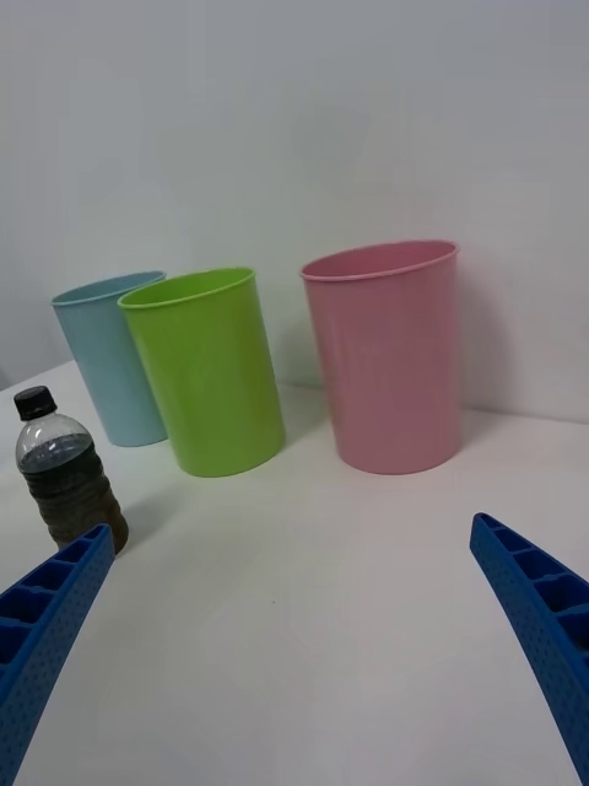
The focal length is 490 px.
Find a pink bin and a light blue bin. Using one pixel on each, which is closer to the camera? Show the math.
Pink bin: at (388, 355), depth ≈ 47.5 cm
Light blue bin: at (112, 355), depth ≈ 64.9 cm
Depths: 47.5 < 64.9
Closer to the camera: pink bin
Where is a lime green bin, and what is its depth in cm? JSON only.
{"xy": [204, 369], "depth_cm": 53.9}
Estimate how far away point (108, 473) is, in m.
0.656
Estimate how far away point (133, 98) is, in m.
0.726
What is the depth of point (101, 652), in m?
0.386
